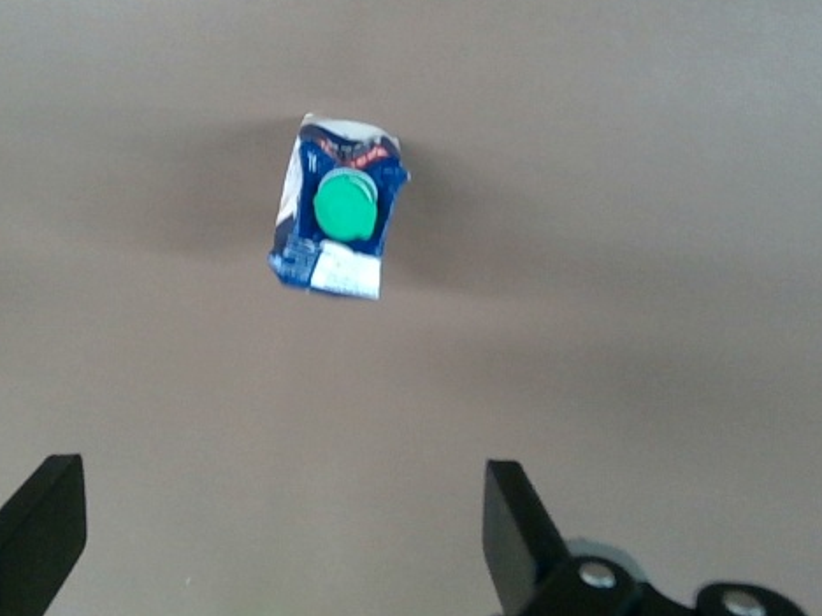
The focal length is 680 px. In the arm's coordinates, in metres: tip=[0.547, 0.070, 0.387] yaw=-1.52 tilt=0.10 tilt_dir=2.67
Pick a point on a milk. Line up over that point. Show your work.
Milk: pixel (336, 204)
Spot straight below the gripper: (330, 268)
Gap right in the image ≈ 0.004 m
Gap up in the image ≈ 0.033 m
Image right, in the arm's axes = (cos(yaw), sin(yaw)) = (cos(-1.52), sin(-1.52)) = (0.051, -0.999)
Image up, in the arm's axes = (-sin(yaw), cos(yaw)) = (0.999, 0.051)
Move = gap right · image right + gap up · image up = 0.004 · (0.051, -0.999) + 0.033 · (0.999, 0.051) = (0.033, -0.002) m
Goal = tip + move = (0.547, 0.070) + (0.033, -0.002) = (0.580, 0.068) m
Distance to move = √(0.033² + (-0.002)²) = 0.033 m
Lined up to begin with (within 0.02 m)? 0.033 ≥ 0.02, so no
